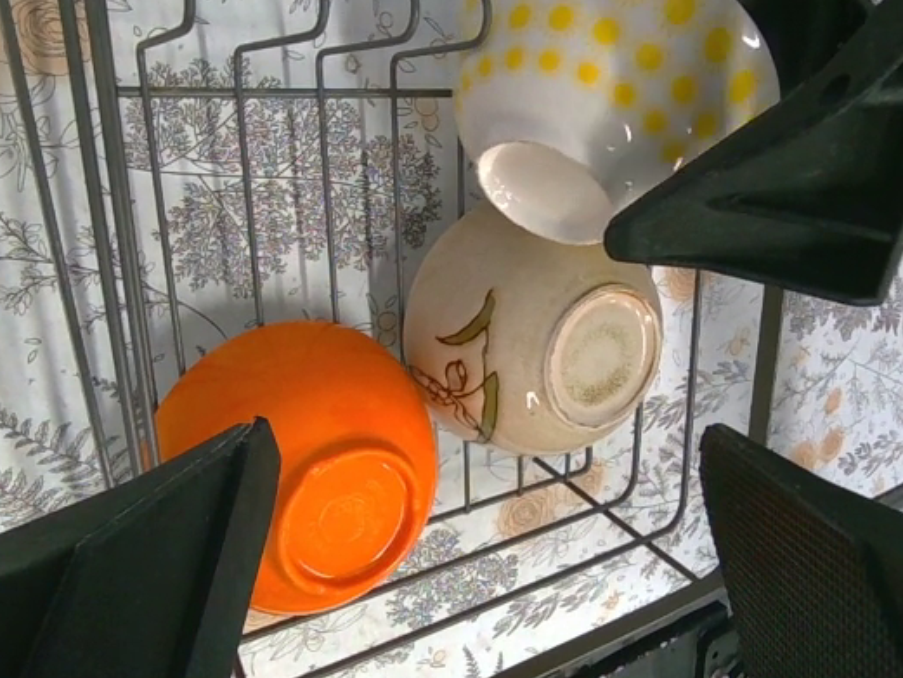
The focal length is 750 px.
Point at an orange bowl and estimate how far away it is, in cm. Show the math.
Position in the image: (304, 373)
Endpoints: (238, 337), (382, 578)
Size in pixels = sqrt((382 - 238)^2 + (578 - 337)^2) = 281 px
Actual size: about 10.1 cm
Depth = focal length * actual size / size in pixels = 750 * 10.1 / 281 = 27.0 cm
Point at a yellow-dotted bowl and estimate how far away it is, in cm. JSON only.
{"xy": [621, 70], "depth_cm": 21.9}
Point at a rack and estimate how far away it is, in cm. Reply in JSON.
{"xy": [120, 198], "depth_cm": 25.9}
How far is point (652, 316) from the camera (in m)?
0.304
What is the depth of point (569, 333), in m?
0.281
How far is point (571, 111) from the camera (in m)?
0.226
